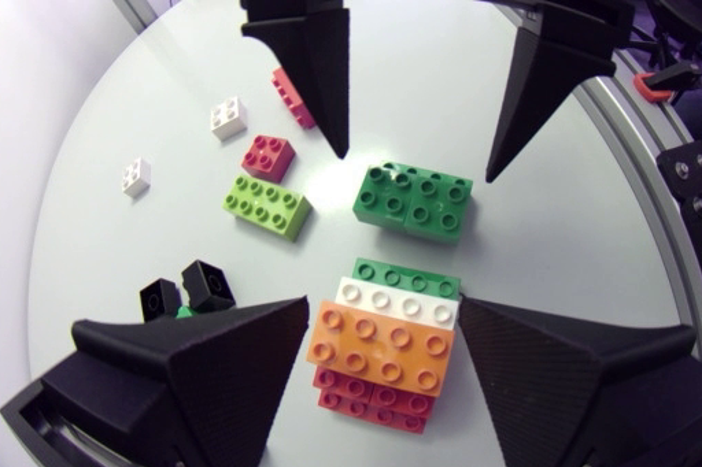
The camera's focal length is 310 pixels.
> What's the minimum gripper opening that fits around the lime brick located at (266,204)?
Roughly 32 mm.
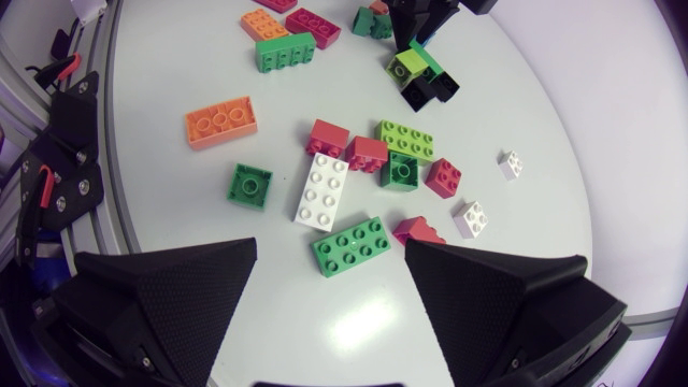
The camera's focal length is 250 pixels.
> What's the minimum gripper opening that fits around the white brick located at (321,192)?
Roughly 32 mm.
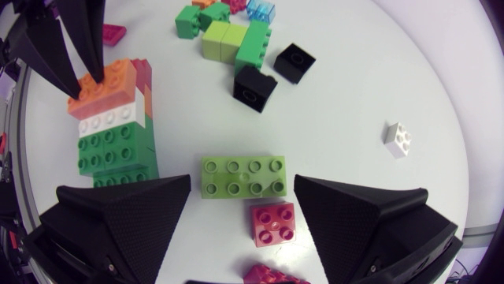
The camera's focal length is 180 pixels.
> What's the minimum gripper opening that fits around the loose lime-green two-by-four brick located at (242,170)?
Roughly 30 mm.
